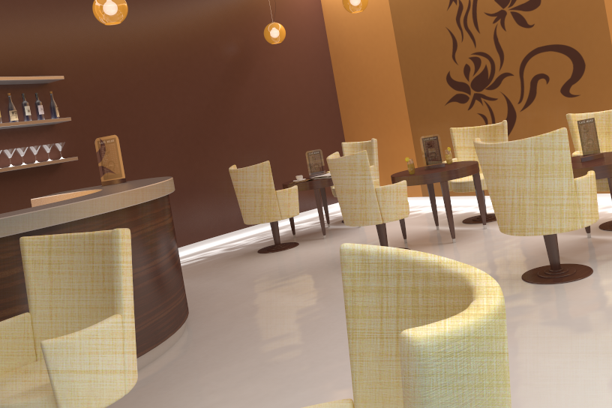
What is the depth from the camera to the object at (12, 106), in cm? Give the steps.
Edge pixels: (10, 93), (13, 122)
True span across the view ≈ 28.4 cm
Span in pixels = √((13 - 10)² + (122 - 93)²) = 29 px
Focal length ≈ 670 px
Distance from the camera = focal length · true span / span in pixels = 670 · 28.4 / 29 = 656.1 cm
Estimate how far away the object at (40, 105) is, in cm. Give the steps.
Edge pixels: (37, 93), (41, 120)
True span across the view ≈ 27.8 cm
Span in pixels = √((41 - 37)² + (120 - 93)²) = 27 px
Distance from the camera = focal length · true span / span in pixels = 670 · 27.8 / 27 = 689.9 cm
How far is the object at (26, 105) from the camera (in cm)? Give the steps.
Edge pixels: (23, 93), (27, 121)
True span across the view ≈ 28.7 cm
Span in pixels = √((27 - 23)² + (121 - 93)²) = 28 px
Distance from the camera = focal length · true span / span in pixels = 670 · 28.7 / 28 = 686.8 cm
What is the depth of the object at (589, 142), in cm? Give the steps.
Edge pixels: (583, 119), (591, 160)
True span across the view ≈ 31.9 cm
Span in pixels = √((591 - 583)² + (160 - 119)²) = 42 px
Distance from the camera = focal length · true span / span in pixels = 670 · 31.9 / 42 = 508.9 cm
